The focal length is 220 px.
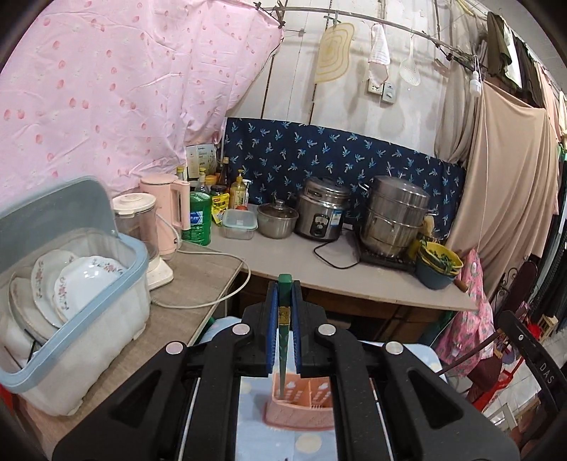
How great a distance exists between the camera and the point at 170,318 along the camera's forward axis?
428mm

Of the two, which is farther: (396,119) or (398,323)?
(396,119)

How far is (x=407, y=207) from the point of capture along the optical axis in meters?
0.770

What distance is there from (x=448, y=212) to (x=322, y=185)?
77.5 centimetres

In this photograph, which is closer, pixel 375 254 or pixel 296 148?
pixel 375 254

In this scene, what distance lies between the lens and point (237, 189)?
1.065 m

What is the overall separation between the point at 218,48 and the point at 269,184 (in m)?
0.809

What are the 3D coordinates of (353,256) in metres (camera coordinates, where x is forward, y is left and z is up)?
(0.936, -0.307, -0.119)

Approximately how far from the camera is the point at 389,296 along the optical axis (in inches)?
27.65

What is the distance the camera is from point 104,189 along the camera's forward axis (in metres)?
0.311

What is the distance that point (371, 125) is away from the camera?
1087mm

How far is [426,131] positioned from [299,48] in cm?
91.8

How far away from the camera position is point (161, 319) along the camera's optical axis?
0.415 meters

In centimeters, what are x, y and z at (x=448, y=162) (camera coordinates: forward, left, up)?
(98.0, -97.8, 40.2)

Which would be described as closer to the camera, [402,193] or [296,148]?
[402,193]

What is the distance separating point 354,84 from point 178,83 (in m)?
0.945

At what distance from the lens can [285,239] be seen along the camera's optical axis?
0.967 m

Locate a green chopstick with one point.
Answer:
[284,330]

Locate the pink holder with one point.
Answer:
[301, 404]
